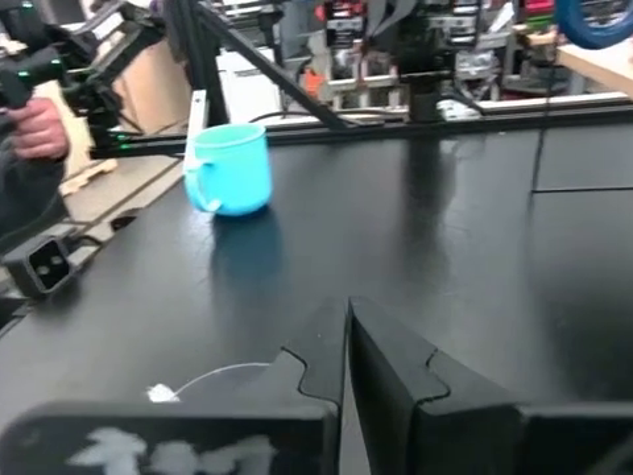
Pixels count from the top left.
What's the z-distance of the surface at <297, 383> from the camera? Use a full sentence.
The distance from the camera to the surface at <297, 383> comes out to 62 millimeters.
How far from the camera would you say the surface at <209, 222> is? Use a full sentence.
The surface at <209, 222> is at a depth of 510 millimeters.
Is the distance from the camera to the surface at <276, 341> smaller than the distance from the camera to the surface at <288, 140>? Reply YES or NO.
YES
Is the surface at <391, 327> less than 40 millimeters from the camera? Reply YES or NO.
NO
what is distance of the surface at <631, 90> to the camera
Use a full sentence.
The surface at <631, 90> is at a depth of 269 millimeters.
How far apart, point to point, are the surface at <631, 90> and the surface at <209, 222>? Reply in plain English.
Straight-line distance, the surface at <631, 90> to the surface at <209, 222>: 410 millimeters.
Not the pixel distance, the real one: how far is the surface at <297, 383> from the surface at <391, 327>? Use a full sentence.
Measured point to point, the surface at <297, 383> and the surface at <391, 327> are 28 millimeters apart.
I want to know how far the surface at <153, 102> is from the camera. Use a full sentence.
The surface at <153, 102> has a depth from the camera of 4206 millimeters.
